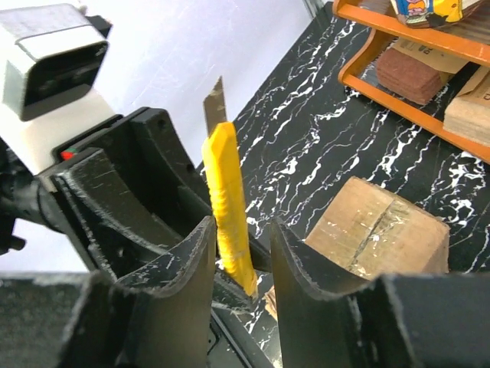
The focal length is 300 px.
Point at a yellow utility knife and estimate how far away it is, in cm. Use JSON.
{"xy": [220, 147], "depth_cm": 13.4}
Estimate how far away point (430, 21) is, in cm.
39.2
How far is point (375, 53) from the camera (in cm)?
60.7
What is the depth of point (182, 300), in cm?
6.8
